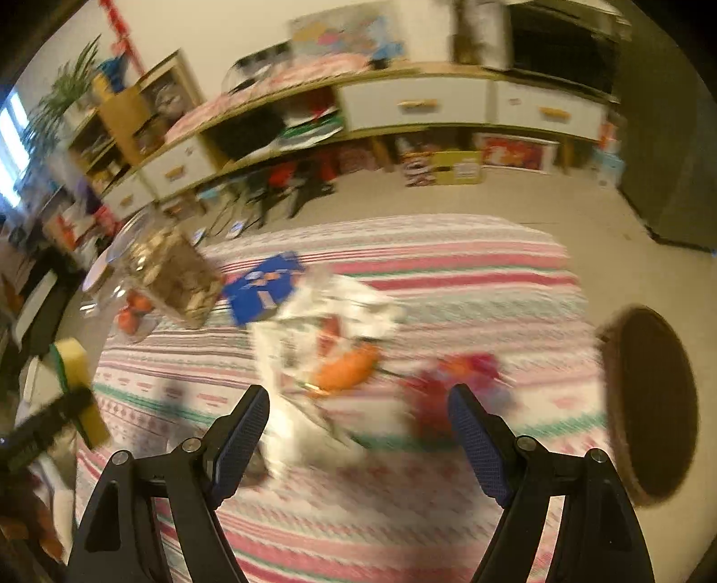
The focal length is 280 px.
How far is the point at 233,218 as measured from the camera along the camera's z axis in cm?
101.2

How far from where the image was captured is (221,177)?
38.82 inches

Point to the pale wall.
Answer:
(213, 38)

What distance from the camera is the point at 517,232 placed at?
29.3 cm

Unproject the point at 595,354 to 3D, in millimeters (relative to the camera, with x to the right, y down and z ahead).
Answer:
(234, 55, 195)

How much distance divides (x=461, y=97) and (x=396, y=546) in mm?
999

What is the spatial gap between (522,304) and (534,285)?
3.1 cm

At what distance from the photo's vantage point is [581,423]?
0.16 m

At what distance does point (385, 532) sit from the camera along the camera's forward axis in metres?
0.15

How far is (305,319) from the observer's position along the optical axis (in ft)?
0.81

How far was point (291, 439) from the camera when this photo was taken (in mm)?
207

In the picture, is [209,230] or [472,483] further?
[209,230]

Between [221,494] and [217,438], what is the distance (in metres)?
0.02

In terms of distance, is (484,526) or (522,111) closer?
(484,526)

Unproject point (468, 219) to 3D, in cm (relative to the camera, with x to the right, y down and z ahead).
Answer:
(13.5, -9.1, 31.6)

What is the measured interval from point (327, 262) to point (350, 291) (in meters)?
0.10

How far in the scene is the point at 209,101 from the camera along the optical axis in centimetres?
85.3

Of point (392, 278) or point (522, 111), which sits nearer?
point (392, 278)
